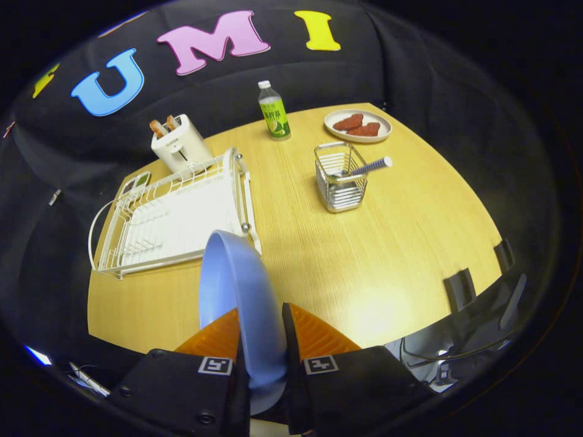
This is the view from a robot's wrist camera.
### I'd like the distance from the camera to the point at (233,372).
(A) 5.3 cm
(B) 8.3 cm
(A) 5.3 cm

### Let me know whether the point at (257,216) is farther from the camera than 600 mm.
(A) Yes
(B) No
(B) No

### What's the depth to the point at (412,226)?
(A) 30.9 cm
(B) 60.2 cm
(A) 30.9 cm

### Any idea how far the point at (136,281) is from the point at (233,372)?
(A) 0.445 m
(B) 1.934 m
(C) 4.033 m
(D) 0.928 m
(A) 0.445 m

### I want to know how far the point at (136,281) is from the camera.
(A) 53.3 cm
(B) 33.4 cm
(B) 33.4 cm

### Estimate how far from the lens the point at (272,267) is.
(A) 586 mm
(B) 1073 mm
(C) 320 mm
(C) 320 mm

